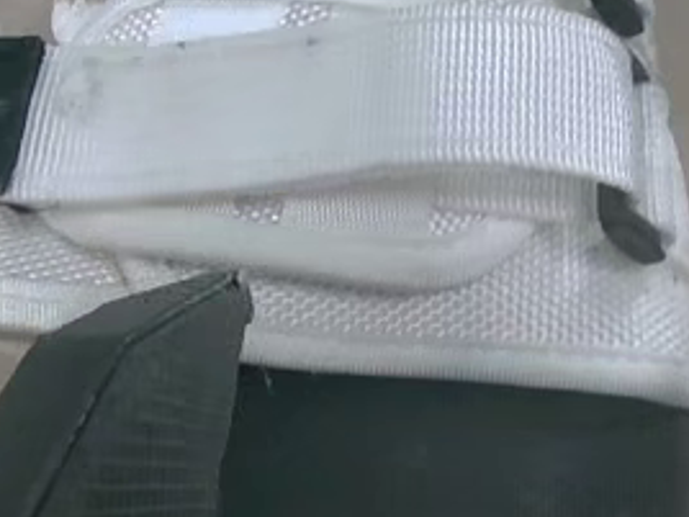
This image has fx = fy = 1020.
(1) Give me the depth of the spot at (489, 214). I need it in cm.
Solution: 13.0 centimeters
(2) Compute the norm of the vector from the spot at (572, 464) to the spot at (590, 484). I need it in cm.
Solution: 0.4 centimeters
(3) Guess how far the spot at (374, 345) is from the lens. I need it in cm.
Solution: 13.5 centimeters
(4) How much distance separates the camera from the spot at (674, 507), in cm?
Solution: 12.6 centimeters
(5) What distance is the spot at (201, 356) from the camera at, in cm?
Solution: 9.1 centimeters
(6) At what distance from the camera does the spot at (572, 464) appear, in cm?
Solution: 12.8 centimeters
